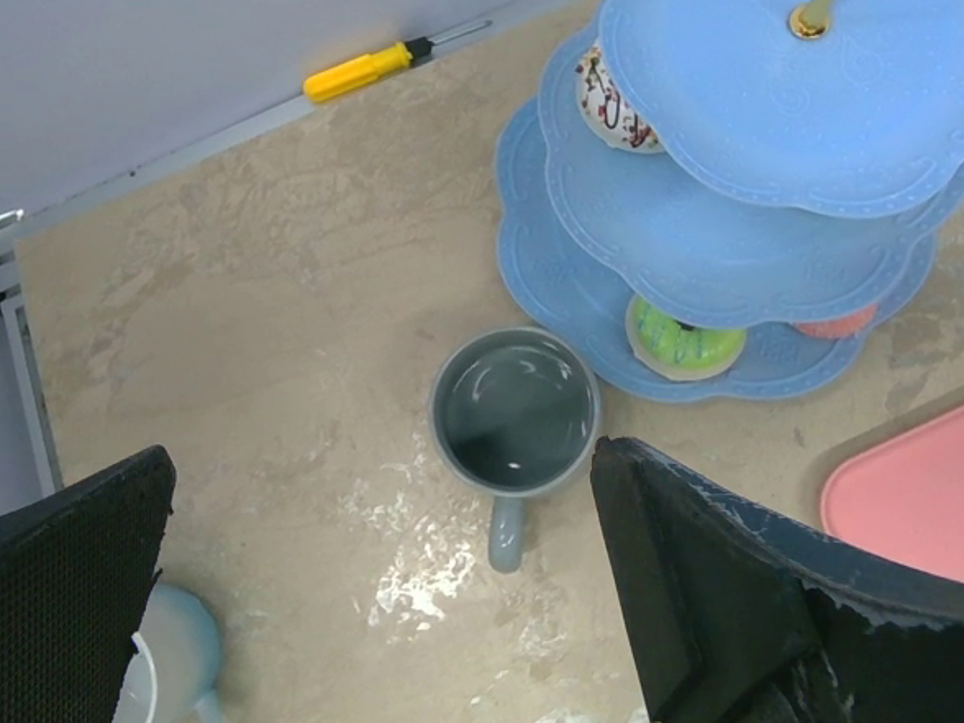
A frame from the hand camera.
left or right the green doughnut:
Right
